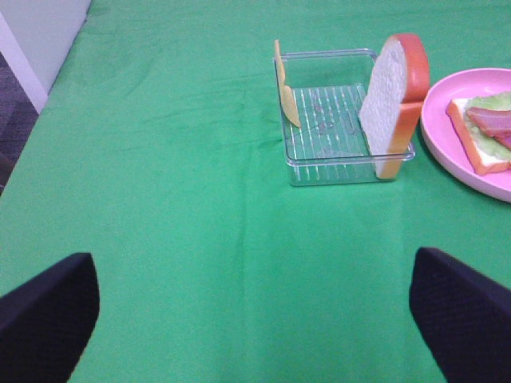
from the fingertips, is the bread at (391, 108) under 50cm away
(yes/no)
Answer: yes
